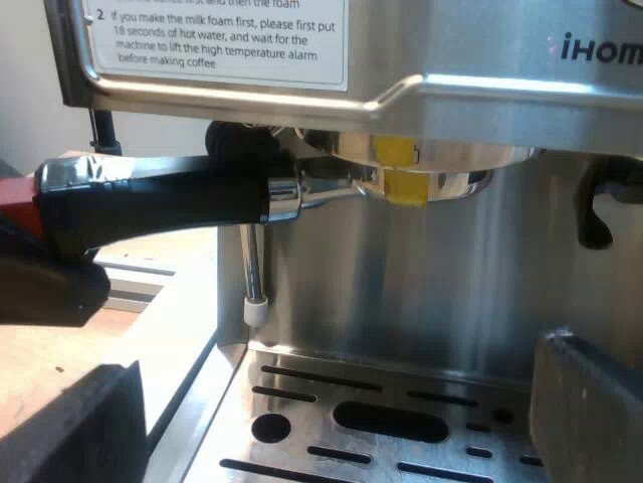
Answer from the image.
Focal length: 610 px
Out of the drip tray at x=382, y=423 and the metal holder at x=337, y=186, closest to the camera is the metal holder.
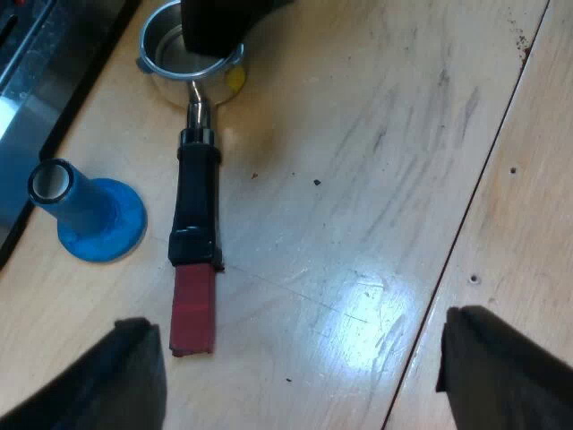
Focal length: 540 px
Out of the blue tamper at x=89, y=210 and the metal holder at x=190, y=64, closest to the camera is the blue tamper.
